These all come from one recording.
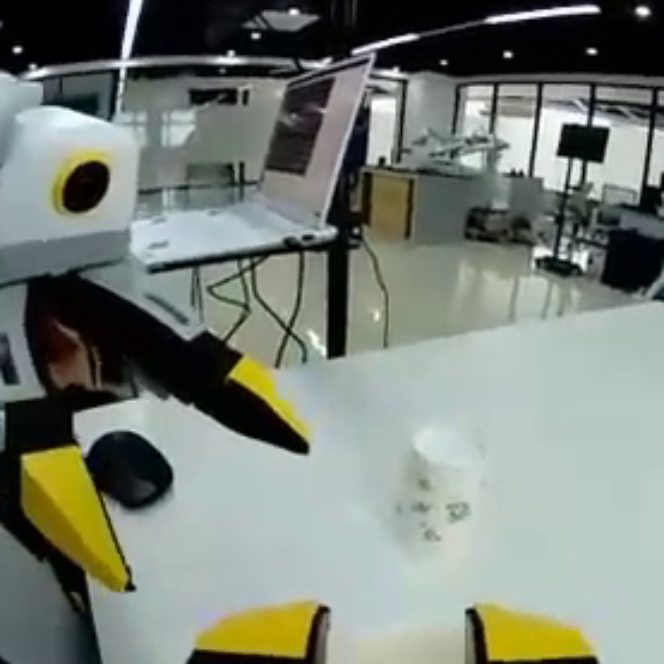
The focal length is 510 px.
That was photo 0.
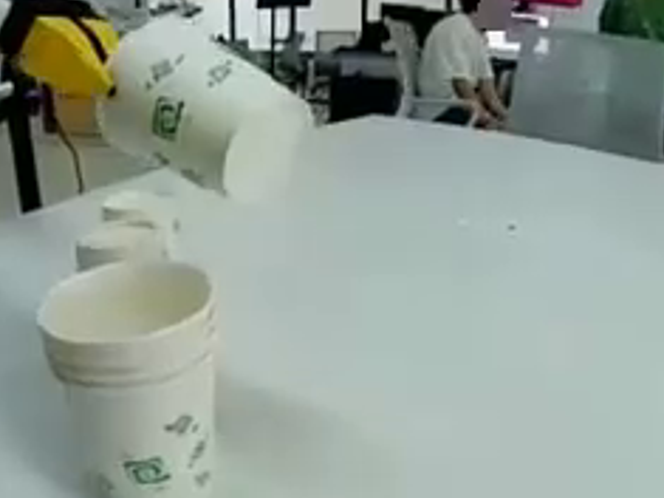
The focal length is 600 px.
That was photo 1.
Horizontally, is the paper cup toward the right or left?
left
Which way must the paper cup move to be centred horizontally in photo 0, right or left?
left
